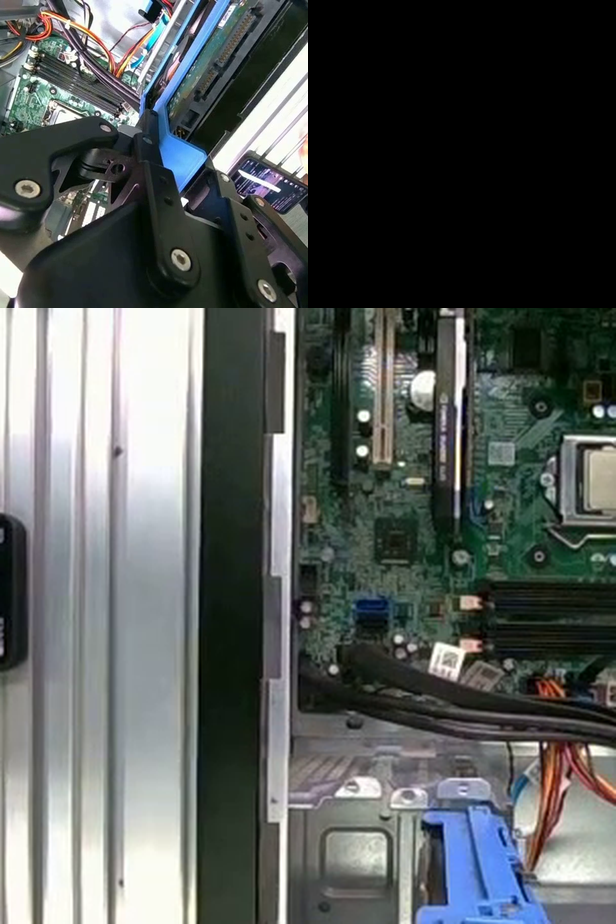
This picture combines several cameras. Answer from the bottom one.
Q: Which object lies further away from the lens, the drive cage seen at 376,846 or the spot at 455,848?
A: drive cage seen at 376,846
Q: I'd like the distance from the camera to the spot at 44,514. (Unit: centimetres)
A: 44.3
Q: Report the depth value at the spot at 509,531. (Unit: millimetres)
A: 390
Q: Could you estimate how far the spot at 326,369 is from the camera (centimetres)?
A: 40.6
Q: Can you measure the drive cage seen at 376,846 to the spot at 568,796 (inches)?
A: 4.0
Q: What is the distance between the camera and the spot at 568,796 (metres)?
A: 0.394
